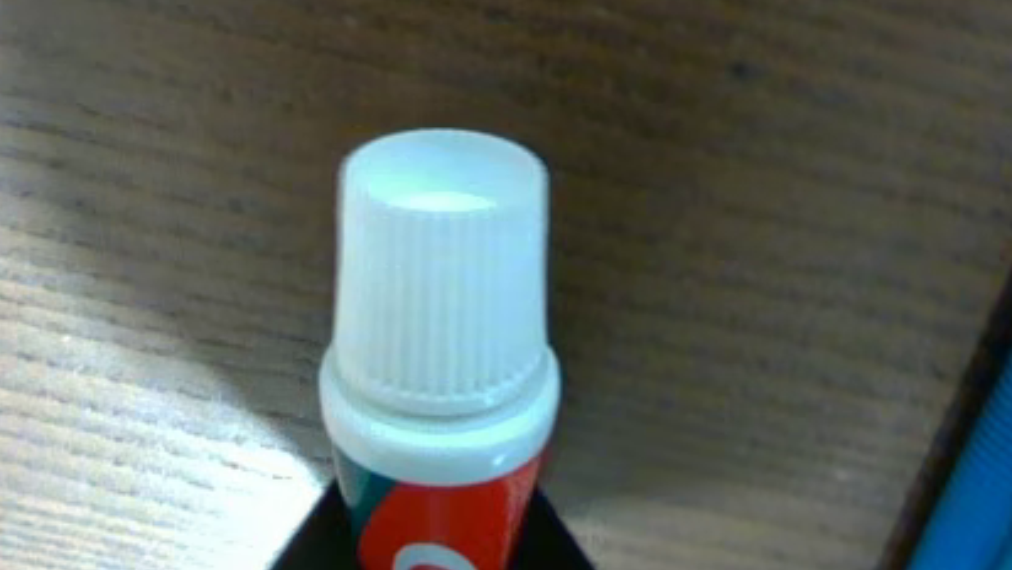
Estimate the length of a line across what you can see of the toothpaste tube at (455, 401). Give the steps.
Real size: about 2.1 cm
Edge pixels: (323, 401), (556, 401)
Size in the image = 556 - 323 = 233 px
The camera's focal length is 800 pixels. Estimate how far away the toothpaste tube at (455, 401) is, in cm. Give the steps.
Depth = focal length * real size / size in the image = 800 * 2.1 / 233 = 7.2 cm
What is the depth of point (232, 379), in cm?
8.8
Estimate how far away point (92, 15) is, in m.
0.069
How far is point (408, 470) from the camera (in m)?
0.069
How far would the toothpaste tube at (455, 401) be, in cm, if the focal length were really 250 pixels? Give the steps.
Depth = focal length * real size / size in the image = 250 * 2.1 / 233 = 2.3 cm
